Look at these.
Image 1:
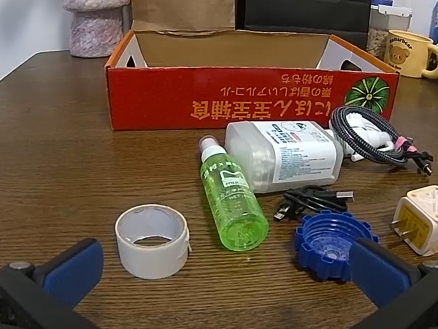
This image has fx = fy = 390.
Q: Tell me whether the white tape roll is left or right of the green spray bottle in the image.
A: left
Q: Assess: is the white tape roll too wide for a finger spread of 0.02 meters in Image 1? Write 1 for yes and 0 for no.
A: 1
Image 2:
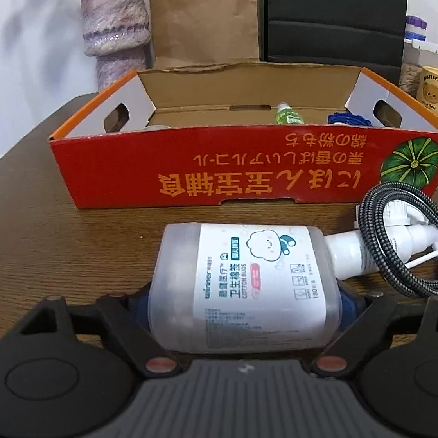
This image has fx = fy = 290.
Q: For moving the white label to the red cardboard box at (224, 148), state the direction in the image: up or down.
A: up
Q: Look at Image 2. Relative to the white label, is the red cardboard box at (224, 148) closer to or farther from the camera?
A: farther
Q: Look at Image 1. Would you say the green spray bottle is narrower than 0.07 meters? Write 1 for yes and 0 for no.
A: 1
